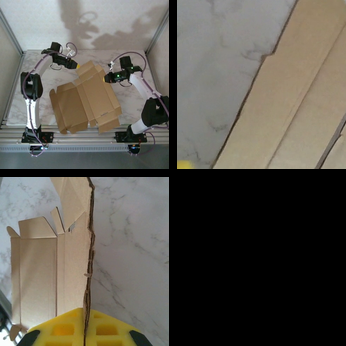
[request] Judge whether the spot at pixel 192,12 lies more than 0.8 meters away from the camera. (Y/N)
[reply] N
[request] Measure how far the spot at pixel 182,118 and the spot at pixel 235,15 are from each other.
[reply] 0.158 meters
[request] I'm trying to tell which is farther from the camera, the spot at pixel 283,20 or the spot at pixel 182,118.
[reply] The spot at pixel 283,20
